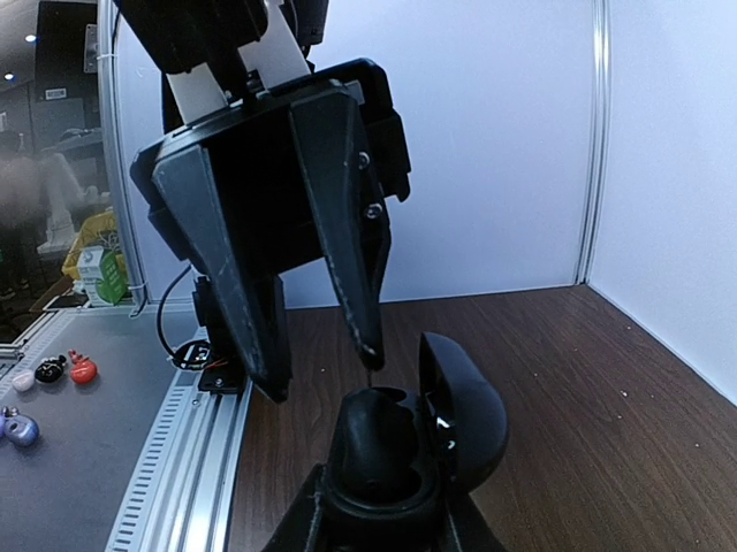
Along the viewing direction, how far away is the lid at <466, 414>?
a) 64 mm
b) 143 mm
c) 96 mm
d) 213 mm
a) 64 mm
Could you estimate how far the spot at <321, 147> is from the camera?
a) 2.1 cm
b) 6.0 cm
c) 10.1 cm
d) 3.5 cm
c) 10.1 cm
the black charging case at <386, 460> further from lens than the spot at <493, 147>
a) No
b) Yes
a) No
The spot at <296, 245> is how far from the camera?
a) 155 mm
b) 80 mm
a) 155 mm
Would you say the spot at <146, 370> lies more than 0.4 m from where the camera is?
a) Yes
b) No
a) Yes
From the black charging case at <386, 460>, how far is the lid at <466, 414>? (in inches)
0.6 in
